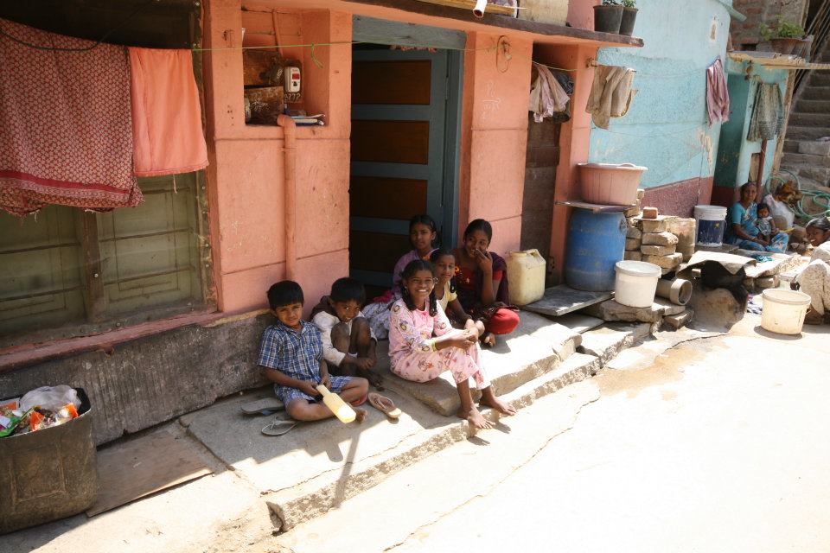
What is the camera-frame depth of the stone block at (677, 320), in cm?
796.5
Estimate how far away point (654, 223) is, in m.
8.016
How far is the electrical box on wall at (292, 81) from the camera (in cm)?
499.2
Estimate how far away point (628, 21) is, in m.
7.543
